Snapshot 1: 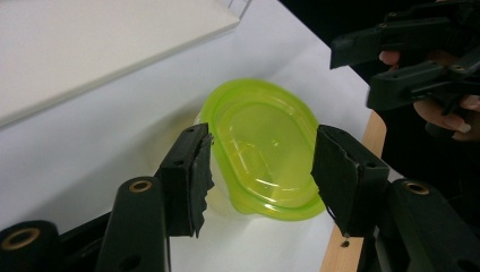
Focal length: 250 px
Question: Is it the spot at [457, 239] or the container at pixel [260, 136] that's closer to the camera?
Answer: spot at [457, 239]

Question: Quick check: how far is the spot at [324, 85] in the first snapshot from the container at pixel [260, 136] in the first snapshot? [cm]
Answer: 24.1

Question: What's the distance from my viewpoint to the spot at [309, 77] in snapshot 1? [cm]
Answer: 36.1

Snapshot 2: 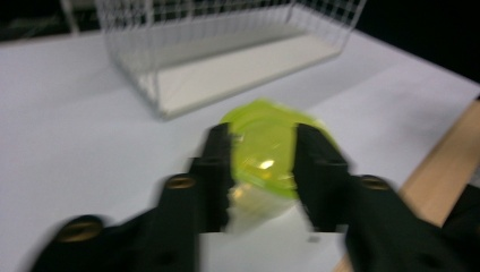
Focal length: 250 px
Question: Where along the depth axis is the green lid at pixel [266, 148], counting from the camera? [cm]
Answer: 20.5

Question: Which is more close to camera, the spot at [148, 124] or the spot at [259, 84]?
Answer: spot at [148, 124]

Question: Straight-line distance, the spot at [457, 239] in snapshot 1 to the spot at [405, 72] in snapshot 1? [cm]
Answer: 12.6

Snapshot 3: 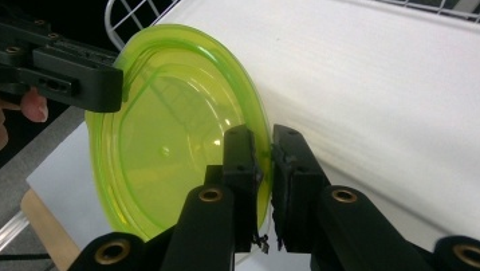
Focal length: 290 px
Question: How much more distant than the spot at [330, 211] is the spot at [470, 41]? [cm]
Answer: 14.7

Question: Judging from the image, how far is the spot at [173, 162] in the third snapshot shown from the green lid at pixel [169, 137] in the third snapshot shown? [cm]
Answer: 1.4

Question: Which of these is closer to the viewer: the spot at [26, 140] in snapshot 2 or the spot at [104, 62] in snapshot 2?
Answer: spot at [26, 140] in snapshot 2

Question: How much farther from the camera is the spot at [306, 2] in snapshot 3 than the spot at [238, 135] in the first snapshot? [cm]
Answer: 11.2

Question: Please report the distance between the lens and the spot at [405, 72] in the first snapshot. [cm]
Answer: 14.9

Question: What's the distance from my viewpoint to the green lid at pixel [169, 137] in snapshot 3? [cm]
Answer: 16.2

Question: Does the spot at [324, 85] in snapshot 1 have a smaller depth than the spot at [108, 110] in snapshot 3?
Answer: No.

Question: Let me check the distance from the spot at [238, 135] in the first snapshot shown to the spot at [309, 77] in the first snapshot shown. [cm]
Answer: 24.2

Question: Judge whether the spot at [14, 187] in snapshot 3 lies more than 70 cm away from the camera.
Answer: Yes.

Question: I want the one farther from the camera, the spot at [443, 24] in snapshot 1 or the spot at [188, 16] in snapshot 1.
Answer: spot at [188, 16] in snapshot 1

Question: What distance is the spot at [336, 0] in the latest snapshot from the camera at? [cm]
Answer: 26.3

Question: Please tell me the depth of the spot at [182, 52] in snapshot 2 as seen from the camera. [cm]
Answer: 39.3

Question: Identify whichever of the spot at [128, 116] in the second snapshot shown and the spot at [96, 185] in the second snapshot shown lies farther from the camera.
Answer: spot at [128, 116] in the second snapshot shown

